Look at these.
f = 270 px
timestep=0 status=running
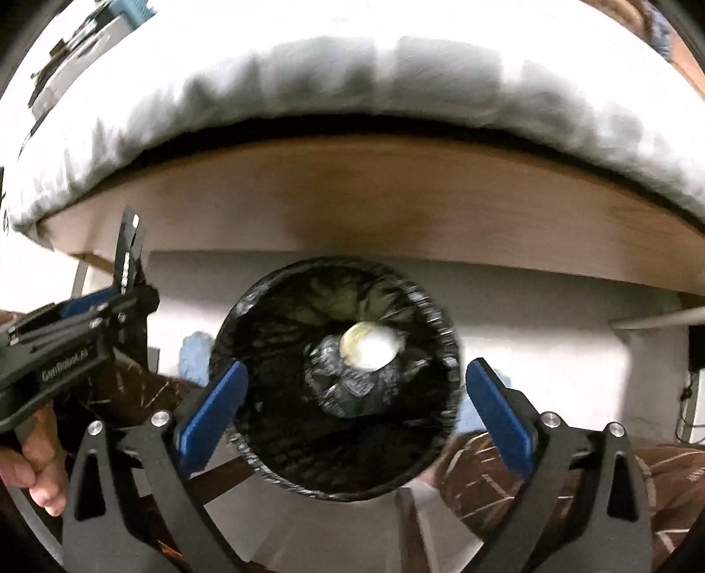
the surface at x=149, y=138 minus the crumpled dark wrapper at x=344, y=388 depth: -373 millimeters.
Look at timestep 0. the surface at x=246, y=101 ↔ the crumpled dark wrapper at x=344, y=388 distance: 470 millimeters.
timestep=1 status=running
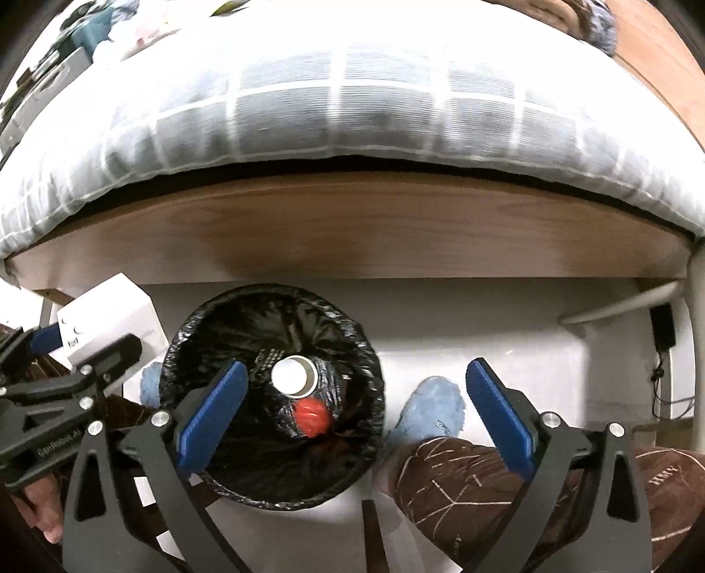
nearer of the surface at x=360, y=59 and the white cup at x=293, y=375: The surface at x=360, y=59.
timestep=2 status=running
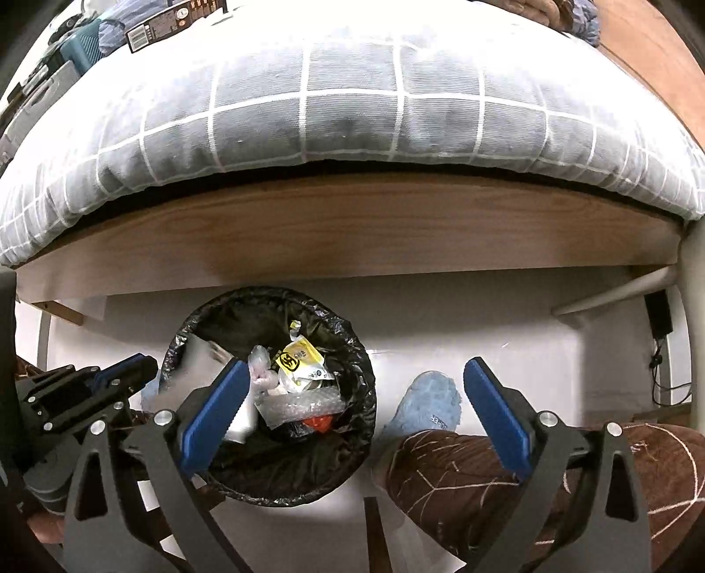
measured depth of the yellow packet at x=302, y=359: 430 millimeters.
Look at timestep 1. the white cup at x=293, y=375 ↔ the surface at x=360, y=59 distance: 493 millimeters.
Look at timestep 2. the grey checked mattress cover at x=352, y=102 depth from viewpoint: 111 millimeters.
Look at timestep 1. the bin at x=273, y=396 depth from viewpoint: 492 millimeters.
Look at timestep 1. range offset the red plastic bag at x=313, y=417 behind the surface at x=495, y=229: 230 millimeters.
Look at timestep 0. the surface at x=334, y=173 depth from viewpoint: 177 millimeters.
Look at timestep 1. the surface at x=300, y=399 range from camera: 474 millimeters.
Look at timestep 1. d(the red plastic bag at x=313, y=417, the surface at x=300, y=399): 44 millimeters.
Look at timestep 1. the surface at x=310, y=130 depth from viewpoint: 110 millimeters.
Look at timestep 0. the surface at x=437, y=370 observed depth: 276 millimeters.
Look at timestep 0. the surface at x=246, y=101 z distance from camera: 98 millimeters.
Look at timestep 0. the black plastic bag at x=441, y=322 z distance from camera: 273 millimeters.
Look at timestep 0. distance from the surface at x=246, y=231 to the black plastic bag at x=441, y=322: 229 millimeters.
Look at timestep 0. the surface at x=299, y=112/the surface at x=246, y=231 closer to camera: The surface at x=299, y=112.
